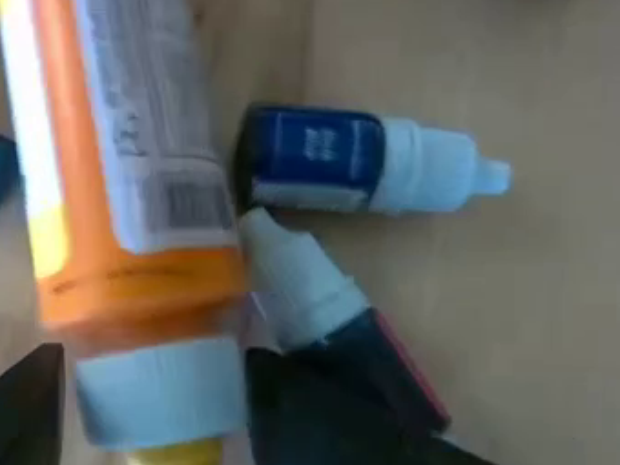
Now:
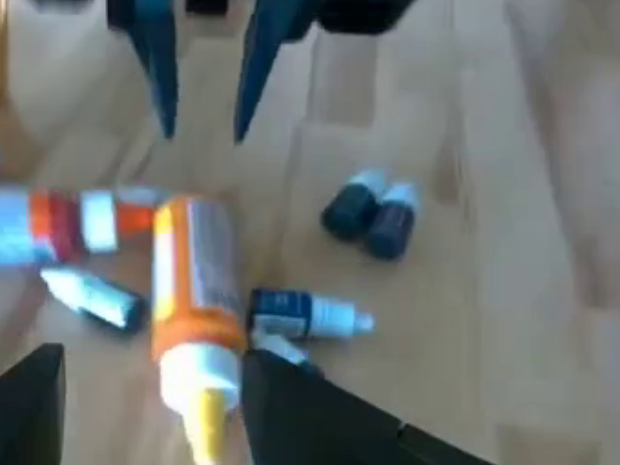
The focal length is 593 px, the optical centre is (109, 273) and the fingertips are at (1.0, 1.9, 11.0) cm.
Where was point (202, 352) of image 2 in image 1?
[157, 366]
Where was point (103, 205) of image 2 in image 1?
out of view
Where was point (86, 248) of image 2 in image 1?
out of view
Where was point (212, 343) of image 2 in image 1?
[174, 340]
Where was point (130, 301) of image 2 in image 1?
out of view
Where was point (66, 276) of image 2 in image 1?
out of view
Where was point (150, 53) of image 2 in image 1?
out of view
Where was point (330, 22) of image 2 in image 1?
out of view
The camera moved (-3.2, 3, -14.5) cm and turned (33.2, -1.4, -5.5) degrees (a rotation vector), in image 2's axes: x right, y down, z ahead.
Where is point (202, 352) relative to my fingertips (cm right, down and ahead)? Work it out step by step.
Same point in image 1: (157, 366)
Lens distortion: small
With the camera's turn undone = (157, 366) rotated by (-33.2, 1.4, 5.5) degrees = (158, 817)
Shift in y = 817 − 352 = 465 px
Pixels from centre = 817 − 273 = 544 px
Depth = (focal length × move down − pixels from centre × move ahead) / shift = (593 × 3 − 544 × (-14.5)) / 465 = (1779 − (-7888)) / 465 = 9667 / 465 = 20.8 cm
Right of the camera = (x − centre x) × depth / focal length = (202 − 109) × 20.8 / 593 = 3.3 cm
Down from the camera = (y − centre y) × depth / focal length = (352 − 273) × 20.8 / 593 = 2.8 cm
Offset = (right, down, depth) − fingertips = (3.3, 2.8, 20.8) − (1.0, 1.9, 11.0) = (2.3, 0.9, 9.8) cm
Would closing now pinch that exact spot? no
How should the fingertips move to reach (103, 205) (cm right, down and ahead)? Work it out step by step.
Same point in image 1: out of view, so can't triangulate
Estimated depth ≈ 27.6 cm
Right of the camera = (x − centre x) × depth / focal length = (103 − 109) × 27.6 / 593 = -0.3 cm
Down from the camera = (y − centre y) × depth / focal length = (205 − 273) × 27.6 / 593 = -3.2 cm
Offset = (right, down, depth) − fingertips = (-0.3, -3.2, 27.6) − (1.0, 1.9, 11.0) = (-1.3, -5.1, 16.6) cm
Would closing now pinch that exact spot? no
